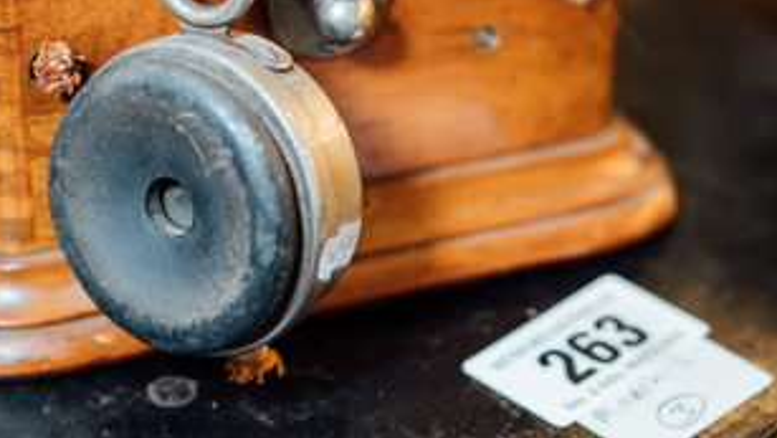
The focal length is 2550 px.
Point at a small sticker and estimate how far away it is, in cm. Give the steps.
Location: (621, 368)
Edge pixels: (464, 360), (768, 386)
Size in the image = sqrt((768 - 464)^2 + (386 - 360)^2) = 305 px
True size ≈ 7.8 cm
Distance from the camera = focal length * true size / size in the image = 2550 * 7.8 / 305 = 65.2 cm
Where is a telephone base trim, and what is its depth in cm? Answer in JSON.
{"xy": [72, 332], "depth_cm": 64.3}
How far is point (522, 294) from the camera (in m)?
0.68
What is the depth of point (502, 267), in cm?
68.2
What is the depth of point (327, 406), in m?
0.64
